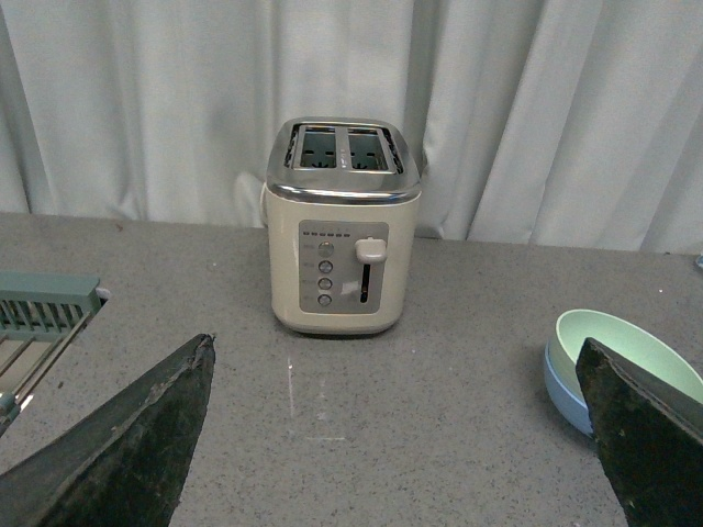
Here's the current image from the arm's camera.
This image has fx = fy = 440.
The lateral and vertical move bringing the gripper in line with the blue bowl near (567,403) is 7.1 in to the right and 9.0 in down.
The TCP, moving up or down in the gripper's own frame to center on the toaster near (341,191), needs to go 2.7 in down.
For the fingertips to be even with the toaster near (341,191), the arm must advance 11.7 in.
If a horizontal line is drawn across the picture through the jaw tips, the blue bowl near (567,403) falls below it.
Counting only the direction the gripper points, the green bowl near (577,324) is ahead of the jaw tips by 10.6 in.
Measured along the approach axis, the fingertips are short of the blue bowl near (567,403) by 7.7 in.
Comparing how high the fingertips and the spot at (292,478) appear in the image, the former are higher.
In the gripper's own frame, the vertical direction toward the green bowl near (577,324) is down.
